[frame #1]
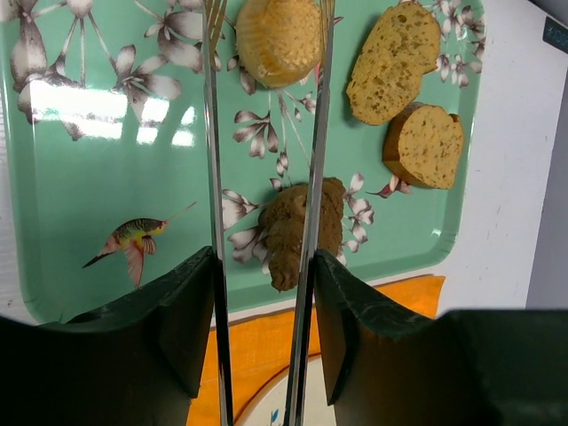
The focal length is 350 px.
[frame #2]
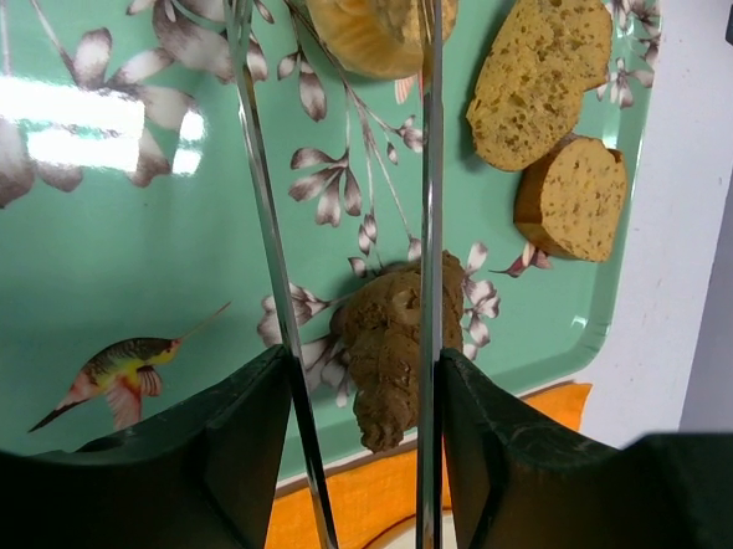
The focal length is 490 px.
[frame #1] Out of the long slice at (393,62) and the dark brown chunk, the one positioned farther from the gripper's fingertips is the long slice.
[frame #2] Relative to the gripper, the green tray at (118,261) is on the left.
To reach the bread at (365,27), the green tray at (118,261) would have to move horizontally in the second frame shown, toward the right.
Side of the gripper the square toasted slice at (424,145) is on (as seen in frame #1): right
